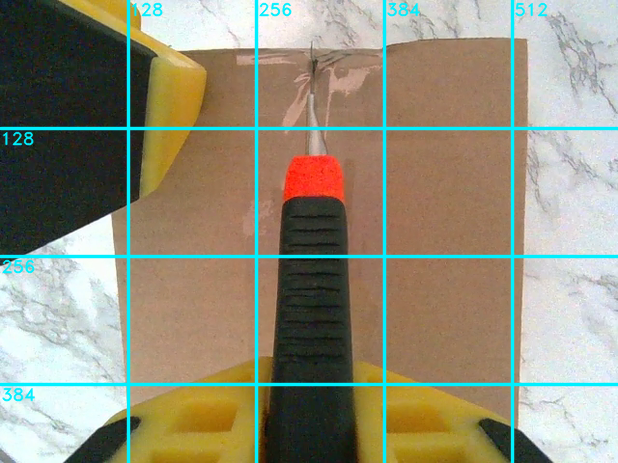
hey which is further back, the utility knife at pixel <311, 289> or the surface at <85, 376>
the surface at <85, 376>
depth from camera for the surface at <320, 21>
10.7 inches
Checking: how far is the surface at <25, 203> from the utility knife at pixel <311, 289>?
2.3 inches
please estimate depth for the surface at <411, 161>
4.7 inches
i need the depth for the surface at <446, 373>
5.1 inches
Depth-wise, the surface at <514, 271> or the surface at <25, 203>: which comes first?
the surface at <25, 203>
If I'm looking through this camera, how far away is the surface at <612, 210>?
11.3 inches
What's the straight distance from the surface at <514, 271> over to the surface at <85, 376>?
12.4 inches
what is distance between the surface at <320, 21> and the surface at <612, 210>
10.3 inches
